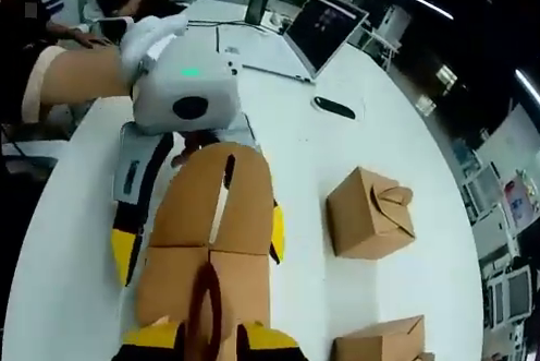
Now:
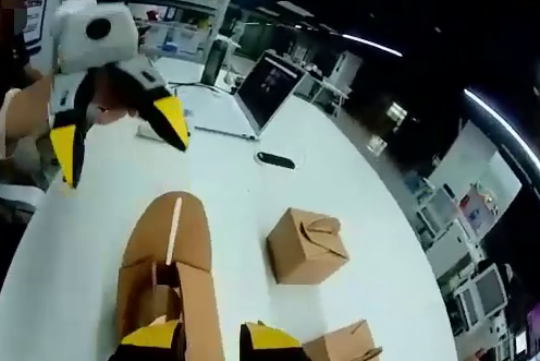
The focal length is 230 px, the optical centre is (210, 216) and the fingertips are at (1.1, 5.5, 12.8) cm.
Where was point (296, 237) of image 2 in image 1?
[365, 205]
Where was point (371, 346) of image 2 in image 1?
[422, 349]
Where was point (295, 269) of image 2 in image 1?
[359, 243]
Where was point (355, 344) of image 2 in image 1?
[409, 346]
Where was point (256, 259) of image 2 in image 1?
[314, 221]
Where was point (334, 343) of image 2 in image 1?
[389, 345]
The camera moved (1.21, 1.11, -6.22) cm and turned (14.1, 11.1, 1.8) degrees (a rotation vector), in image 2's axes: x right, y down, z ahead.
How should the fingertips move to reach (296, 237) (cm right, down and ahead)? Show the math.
Match in image 1: (365, 205)
Lens distortion: too large to triangulate
Estimated depth: about 31.9 cm
Right of the camera: about 12.6 cm
Down from the camera: about 3.1 cm
Offset = (right, down, depth) - fingertips = (12.6, 3.1, 31.9) - (1.1, 5.5, 12.8) = (11.5, -2.4, 19.1) cm
If I closed now, would that point be between the fingertips? no
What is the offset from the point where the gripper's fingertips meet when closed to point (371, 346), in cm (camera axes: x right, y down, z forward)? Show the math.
Match in image 1: (422, 349)
Lens distortion: too large to triangulate
Estimated depth: about 21.4 cm
Right of the camera: about 21.6 cm
Down from the camera: about 17.4 cm
Offset = (right, down, depth) - fingertips = (21.6, 17.4, 21.4) - (1.1, 5.5, 12.8) = (20.5, 11.9, 8.6) cm
If I closed now, would that point be between the fingertips? no
